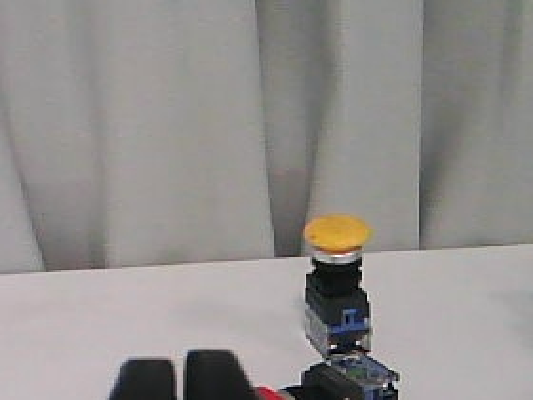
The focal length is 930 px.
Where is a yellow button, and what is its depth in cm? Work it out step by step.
Pixel: (339, 233)
Edge pixels: (305, 237), (370, 230)
Span in pixels = sqrt((370 - 305)^2 + (237 - 230)^2) = 65 px
Physical span ≈ 3.7 cm
Distance = focal length * physical span / span in pixels = 930 * 3.7 / 65 = 52.9 cm
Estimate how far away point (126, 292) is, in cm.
64.1
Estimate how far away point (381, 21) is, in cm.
60.4
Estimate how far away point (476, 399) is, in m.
0.501
